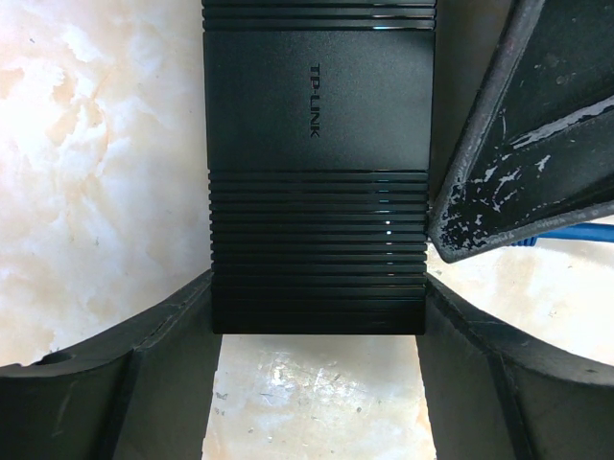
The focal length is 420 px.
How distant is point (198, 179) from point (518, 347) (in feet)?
0.369

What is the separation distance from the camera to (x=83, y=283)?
154mm

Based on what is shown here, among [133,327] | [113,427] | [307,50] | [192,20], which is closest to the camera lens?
[113,427]

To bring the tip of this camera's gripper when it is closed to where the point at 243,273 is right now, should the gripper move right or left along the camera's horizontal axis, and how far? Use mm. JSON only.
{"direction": "left", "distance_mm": 23}

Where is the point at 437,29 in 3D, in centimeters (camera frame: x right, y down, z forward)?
(4.5, -6.9, 14.0)

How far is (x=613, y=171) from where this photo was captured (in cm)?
9.2

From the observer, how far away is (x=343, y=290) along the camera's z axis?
125mm

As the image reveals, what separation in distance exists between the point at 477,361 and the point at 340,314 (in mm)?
48

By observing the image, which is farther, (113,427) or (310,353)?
(310,353)

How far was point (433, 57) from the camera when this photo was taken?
0.376 feet

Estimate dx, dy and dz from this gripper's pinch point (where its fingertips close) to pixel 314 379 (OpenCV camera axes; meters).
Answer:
(-0.001, 0.039, 0.012)

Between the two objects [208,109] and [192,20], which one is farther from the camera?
[192,20]

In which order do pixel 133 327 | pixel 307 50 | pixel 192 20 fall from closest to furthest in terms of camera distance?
pixel 133 327
pixel 307 50
pixel 192 20

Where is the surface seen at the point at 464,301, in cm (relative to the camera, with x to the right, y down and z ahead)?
(4.3, 1.9, 11.2)

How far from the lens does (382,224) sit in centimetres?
12.2

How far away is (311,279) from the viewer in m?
0.124

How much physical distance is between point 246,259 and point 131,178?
2.22 inches

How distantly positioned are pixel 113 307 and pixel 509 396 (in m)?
0.136

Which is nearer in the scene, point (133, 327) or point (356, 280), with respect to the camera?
point (133, 327)

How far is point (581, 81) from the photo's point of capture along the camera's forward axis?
0.291 ft

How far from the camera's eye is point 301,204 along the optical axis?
12.1 centimetres

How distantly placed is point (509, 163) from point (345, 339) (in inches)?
3.51

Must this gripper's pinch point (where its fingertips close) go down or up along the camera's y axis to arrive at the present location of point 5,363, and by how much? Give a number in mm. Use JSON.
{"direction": "down", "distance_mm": 32}

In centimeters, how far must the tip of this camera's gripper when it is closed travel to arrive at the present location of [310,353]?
3.0

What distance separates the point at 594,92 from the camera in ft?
0.290

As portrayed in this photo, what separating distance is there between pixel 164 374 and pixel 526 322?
135 mm

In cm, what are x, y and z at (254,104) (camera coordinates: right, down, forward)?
(-1.5, -3.5, 11.8)
